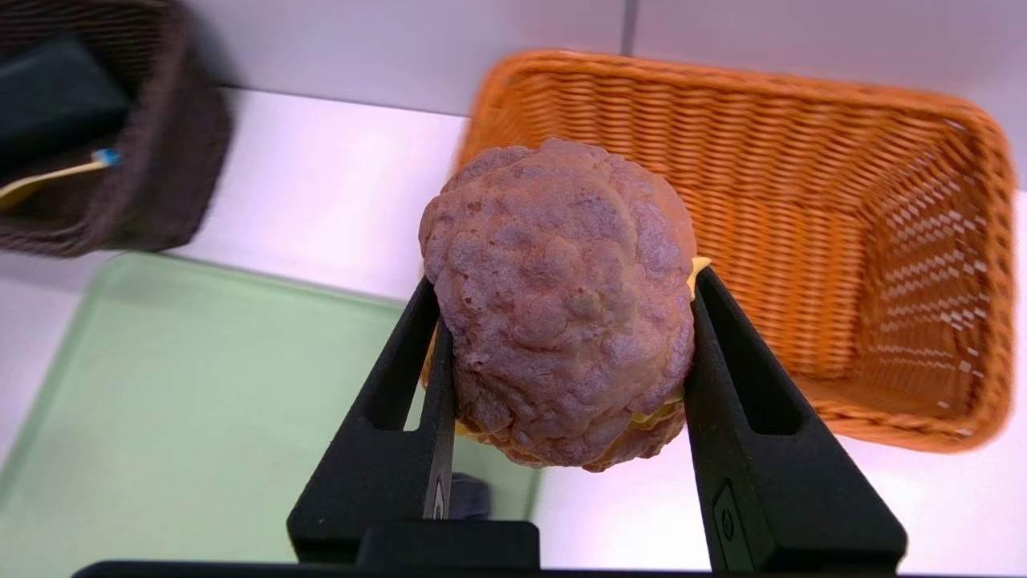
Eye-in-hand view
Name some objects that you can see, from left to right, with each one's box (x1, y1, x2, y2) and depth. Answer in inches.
1. dark brown wicker basket: [0, 0, 231, 257], 14.6 in
2. green cutting board: [0, 254, 537, 578], 15.0 in
3. dark plastic object: [0, 34, 131, 182], 15.7 in
4. yellow utensil: [0, 149, 119, 212], 16.5 in
5. dark plastic object: [76, 269, 906, 578], 2.9 in
6. orange wicker basket: [459, 51, 1014, 452], 13.5 in

